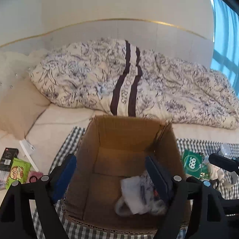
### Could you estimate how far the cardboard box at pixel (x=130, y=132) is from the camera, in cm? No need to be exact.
34 centimetres

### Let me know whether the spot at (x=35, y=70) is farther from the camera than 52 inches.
no

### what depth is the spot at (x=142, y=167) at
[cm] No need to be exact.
34 centimetres

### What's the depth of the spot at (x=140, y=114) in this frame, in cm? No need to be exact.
52 centimetres

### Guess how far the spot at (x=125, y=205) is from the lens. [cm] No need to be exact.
23 centimetres

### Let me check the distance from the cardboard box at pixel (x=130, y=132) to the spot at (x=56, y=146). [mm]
298 millimetres

